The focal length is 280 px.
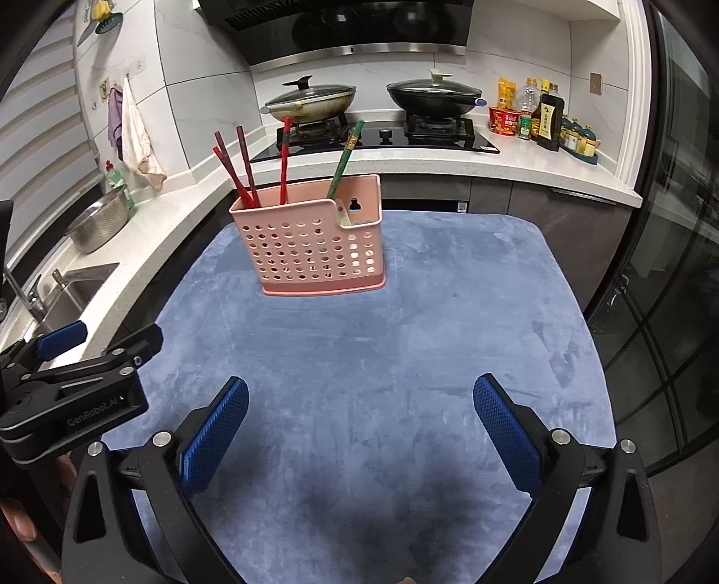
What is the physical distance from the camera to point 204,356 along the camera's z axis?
1.111 feet

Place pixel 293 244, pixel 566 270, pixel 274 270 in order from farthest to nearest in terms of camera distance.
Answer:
pixel 566 270 > pixel 274 270 > pixel 293 244

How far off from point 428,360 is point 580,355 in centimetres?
21.4

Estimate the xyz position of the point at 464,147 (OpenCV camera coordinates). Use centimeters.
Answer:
(29.6, -44.3, 66.8)

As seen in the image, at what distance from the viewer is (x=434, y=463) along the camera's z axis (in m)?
0.23

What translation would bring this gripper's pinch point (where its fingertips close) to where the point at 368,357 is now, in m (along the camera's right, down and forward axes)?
(0.007, 0.028, 0.190)

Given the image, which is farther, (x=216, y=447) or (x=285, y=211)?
(x=285, y=211)

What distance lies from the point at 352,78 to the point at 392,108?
0.720 ft

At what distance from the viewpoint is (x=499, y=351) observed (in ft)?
0.99

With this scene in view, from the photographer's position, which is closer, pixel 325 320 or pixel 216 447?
pixel 216 447

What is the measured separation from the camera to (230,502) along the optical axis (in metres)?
0.21

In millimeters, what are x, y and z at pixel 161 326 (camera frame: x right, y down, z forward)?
(-341, 41, 384)

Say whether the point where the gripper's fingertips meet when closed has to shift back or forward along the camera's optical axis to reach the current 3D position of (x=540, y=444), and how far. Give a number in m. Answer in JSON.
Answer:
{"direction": "back", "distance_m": 0.069}

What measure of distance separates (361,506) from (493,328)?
10.15 inches

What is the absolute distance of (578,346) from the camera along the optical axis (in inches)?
11.27

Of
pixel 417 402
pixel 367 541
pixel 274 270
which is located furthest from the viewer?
pixel 274 270

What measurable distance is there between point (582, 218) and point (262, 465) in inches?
38.67

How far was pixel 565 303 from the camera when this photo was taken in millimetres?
337

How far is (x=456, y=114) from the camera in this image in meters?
0.71

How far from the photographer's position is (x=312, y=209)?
29.7cm

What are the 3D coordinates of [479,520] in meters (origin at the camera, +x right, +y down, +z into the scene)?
(0.108, 0.201, 0.180)

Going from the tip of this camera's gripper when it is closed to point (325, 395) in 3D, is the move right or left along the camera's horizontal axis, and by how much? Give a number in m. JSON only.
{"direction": "left", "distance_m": 0.040}

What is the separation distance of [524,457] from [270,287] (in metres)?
0.39

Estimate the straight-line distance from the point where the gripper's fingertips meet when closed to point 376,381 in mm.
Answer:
176

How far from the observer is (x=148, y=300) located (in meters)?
0.45

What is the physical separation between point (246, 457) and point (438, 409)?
0.21 meters

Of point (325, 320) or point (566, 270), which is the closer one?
point (325, 320)
